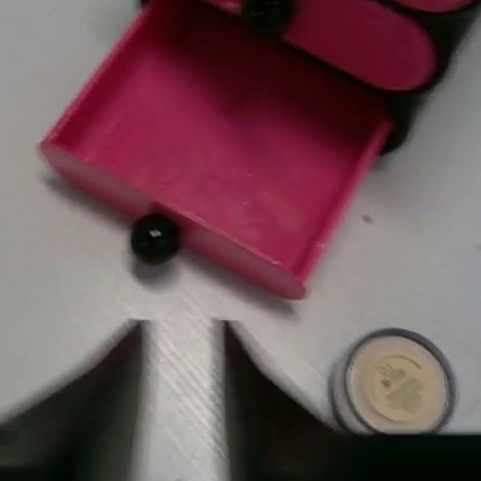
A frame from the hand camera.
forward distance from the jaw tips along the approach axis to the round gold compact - 63 mm
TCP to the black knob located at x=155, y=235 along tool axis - 135 mm
